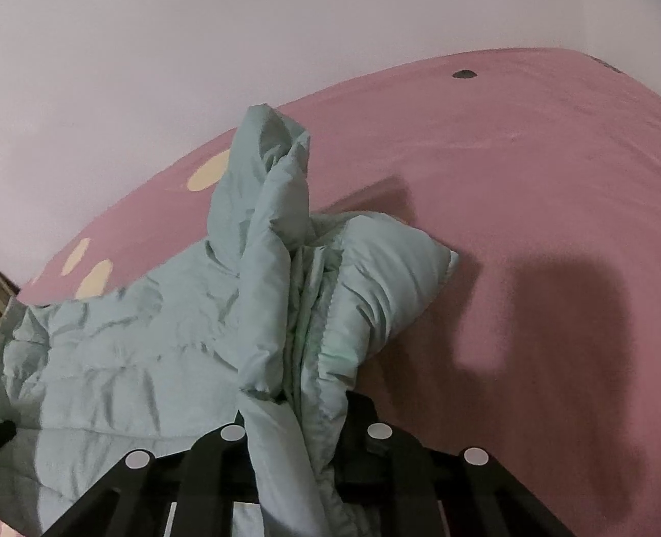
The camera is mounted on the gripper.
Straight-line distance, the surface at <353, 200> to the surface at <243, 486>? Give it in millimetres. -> Straight line: 230 mm.
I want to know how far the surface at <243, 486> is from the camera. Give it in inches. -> 2.4 in or so.
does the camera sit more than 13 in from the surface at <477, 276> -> No
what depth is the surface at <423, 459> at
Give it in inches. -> I'd estimate 2.5 in.
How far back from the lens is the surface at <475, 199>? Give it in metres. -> The depth is 0.213 m.
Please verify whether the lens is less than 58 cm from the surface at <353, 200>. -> Yes
